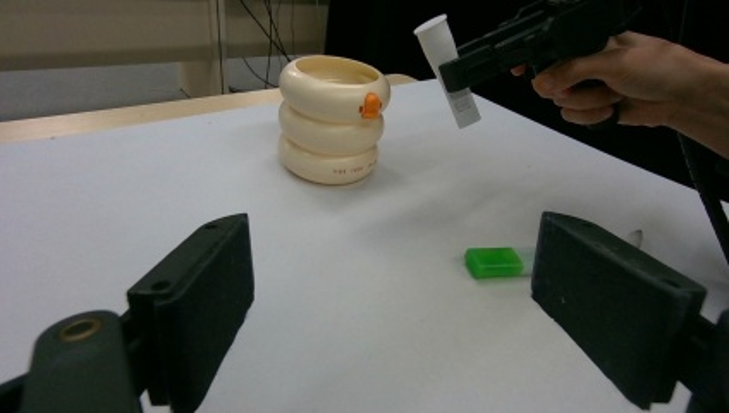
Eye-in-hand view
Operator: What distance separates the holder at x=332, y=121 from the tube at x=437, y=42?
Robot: About 105 mm.
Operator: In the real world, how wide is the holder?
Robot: About 95 mm.
